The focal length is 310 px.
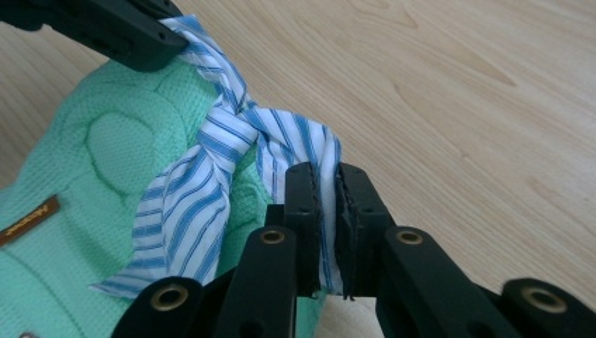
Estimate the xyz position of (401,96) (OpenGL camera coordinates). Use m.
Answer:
(0.062, 0.043, -0.180)

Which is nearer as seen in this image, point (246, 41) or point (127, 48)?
point (127, 48)

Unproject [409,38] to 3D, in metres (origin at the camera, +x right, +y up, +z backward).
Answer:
(0.073, 0.085, -0.197)

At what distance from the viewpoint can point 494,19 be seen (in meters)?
0.203

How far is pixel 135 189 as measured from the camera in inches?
5.18

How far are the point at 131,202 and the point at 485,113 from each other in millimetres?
191

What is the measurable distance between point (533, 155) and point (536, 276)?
0.065m

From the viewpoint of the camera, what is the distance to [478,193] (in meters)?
0.158

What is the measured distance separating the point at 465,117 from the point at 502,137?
0.022 meters

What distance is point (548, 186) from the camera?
15.9 centimetres

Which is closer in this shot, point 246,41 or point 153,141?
point 153,141

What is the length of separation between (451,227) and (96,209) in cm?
16.6

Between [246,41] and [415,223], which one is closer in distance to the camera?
[415,223]

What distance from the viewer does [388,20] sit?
0.664 feet

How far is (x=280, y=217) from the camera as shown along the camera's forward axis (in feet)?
0.263

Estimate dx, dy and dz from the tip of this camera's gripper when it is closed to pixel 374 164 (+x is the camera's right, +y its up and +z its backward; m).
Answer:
(0.033, 0.011, -0.052)

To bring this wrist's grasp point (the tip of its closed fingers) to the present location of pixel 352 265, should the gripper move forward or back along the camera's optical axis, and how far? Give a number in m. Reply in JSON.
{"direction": "back", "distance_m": 0.036}

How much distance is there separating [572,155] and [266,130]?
0.174 m

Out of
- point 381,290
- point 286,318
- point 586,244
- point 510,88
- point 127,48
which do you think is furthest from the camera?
point 510,88

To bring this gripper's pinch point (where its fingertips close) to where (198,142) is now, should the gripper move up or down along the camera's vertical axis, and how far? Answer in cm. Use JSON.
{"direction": "up", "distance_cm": 1.8}

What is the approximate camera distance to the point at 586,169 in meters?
0.163

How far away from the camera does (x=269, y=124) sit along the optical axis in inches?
3.87

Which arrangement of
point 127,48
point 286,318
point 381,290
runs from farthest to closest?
point 127,48
point 381,290
point 286,318

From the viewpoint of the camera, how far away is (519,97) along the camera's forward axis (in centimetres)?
18.0

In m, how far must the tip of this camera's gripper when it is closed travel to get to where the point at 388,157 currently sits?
0.069

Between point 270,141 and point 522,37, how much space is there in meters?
0.197

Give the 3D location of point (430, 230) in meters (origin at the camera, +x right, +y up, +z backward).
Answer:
(0.067, -0.030, -0.151)
